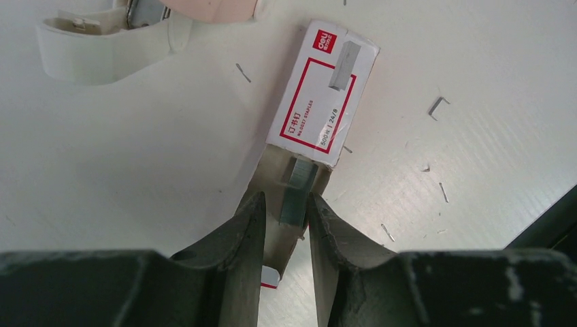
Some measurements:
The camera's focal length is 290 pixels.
> depth of pixel x=374, y=202
(A) 10.8 cm
(B) 16.7 cm
B
> what is distance of pixel x=295, y=71 to the camera
(A) 61.5 cm
(B) 7.2 cm
(C) 30.2 cm
(D) 14.8 cm
D
> Pixel x=392, y=144 closer than 20 cm to the lens?
(A) Yes
(B) No
A
> Depth of pixel x=315, y=171 from the viewer?
(A) 22.2 cm
(B) 10.9 cm
(C) 31.7 cm
(D) 15.6 cm
D
> Compute the norm of the vector from pixel x=295, y=71 to pixel x=401, y=111.
(A) 37.8 cm
(B) 21.1 cm
(C) 11.8 cm
(D) 6.6 cm
D
> Does pixel x=87, y=195 lie beyond 30 cm of the camera?
(A) Yes
(B) No
B
> Give me the range from the camera to pixel x=401, y=111.
(A) 32.3 cm
(B) 16.7 cm
B
